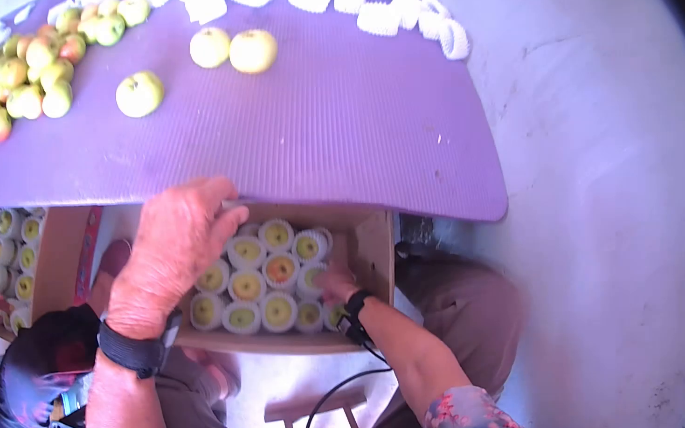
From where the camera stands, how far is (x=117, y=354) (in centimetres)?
14.1

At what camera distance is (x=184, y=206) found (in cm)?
19.1

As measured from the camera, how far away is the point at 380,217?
1.869ft

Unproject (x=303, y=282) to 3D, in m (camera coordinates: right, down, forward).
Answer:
(-0.084, 0.149, 0.606)

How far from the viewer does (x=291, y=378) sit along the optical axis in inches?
24.72

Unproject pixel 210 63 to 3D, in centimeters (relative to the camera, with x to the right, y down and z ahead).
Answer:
(-18.2, -22.7, 34.5)

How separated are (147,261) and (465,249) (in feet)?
1.742

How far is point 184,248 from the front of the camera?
0.611 feet

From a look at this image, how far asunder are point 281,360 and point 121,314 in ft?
1.865

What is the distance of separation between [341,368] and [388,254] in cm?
35.5

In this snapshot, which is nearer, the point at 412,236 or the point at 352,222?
the point at 352,222

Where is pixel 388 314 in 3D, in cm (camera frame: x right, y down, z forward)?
(6.9, 14.3, 39.5)

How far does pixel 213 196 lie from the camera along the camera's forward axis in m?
0.210

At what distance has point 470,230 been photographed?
51.9 cm

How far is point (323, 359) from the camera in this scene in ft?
2.171

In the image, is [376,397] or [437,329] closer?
[437,329]

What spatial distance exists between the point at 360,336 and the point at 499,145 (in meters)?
0.411

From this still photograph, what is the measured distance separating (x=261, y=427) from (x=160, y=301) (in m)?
0.609

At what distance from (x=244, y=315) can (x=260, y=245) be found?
16.0 cm

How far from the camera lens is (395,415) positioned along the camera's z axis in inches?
13.79
